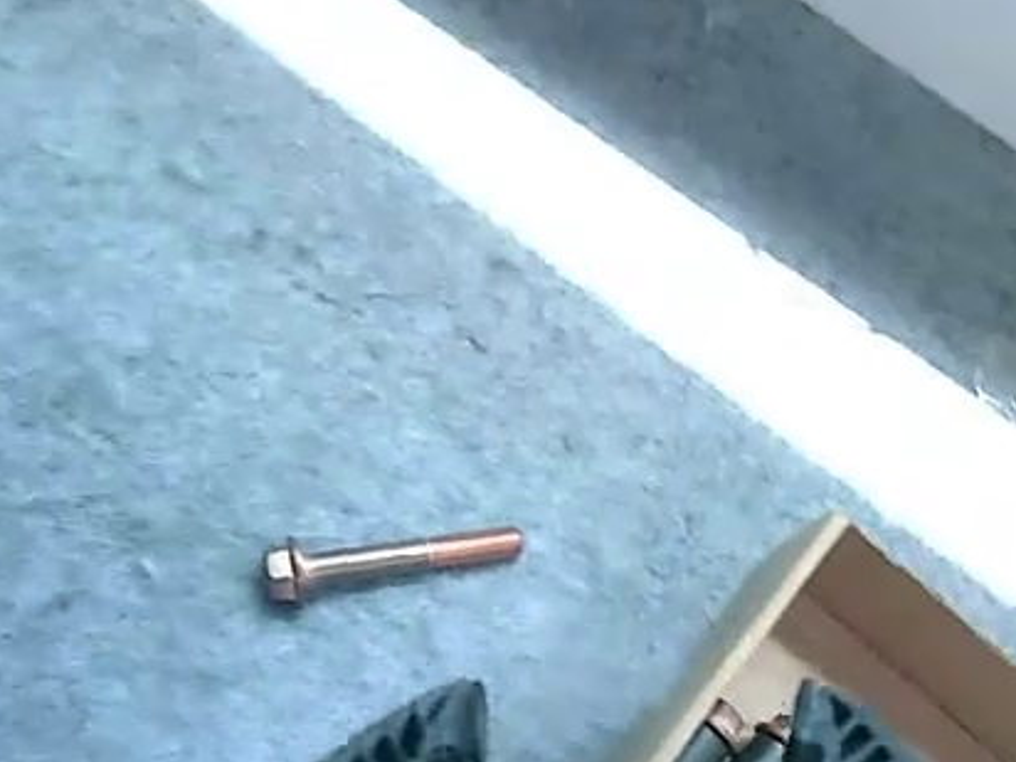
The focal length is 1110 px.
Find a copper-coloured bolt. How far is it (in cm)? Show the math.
Position in the image: (294, 575)
Edges: (264, 574), (517, 557)
Size in the image = √((517 − 264)² + (574 − 557)²) = 254 px
Actual size ≈ 7.4 cm
Distance = focal length × actual size / size in the image = 1110 × 7.4 / 254 = 32.3 cm
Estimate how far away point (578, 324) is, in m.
0.37
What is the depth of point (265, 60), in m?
0.37
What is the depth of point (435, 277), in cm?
36.0
